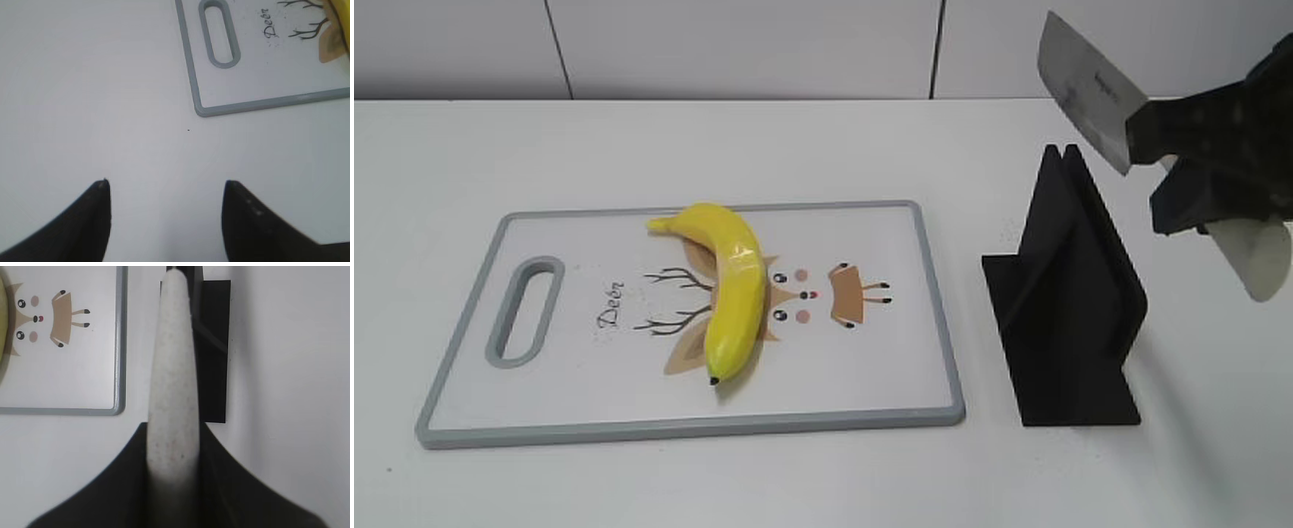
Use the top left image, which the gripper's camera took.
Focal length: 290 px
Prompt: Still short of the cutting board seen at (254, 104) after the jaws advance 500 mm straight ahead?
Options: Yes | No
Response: No

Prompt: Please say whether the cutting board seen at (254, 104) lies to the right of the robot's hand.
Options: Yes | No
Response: Yes

